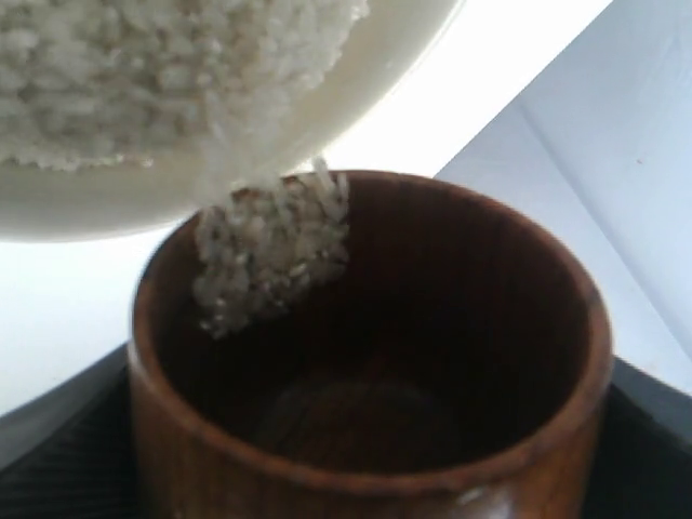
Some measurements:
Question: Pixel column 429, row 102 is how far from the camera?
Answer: 287 mm

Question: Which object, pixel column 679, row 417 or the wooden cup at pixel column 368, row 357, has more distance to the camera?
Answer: the wooden cup at pixel column 368, row 357

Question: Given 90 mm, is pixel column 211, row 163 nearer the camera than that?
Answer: no

